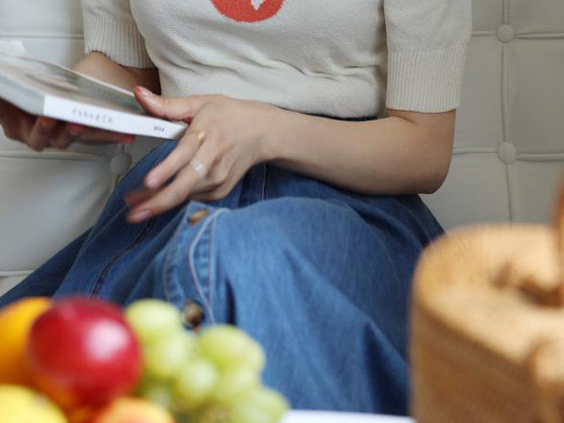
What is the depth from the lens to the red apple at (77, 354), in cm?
58.4
